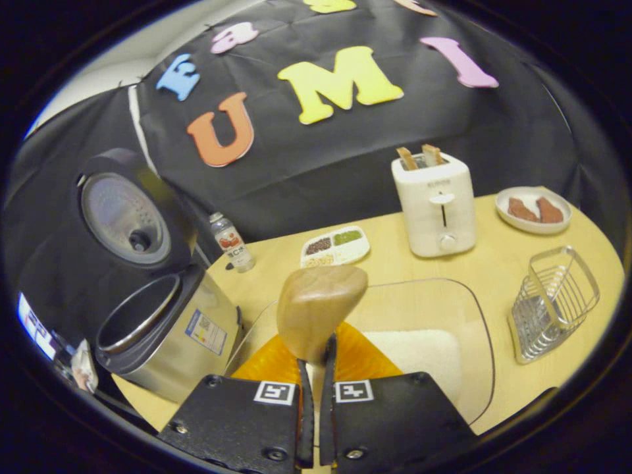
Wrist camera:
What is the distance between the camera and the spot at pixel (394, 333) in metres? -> 0.220
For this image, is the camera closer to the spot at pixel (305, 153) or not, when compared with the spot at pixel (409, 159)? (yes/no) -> No.
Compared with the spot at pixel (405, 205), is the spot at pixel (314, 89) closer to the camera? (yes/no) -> No.
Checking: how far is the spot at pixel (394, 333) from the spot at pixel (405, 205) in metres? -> 0.218
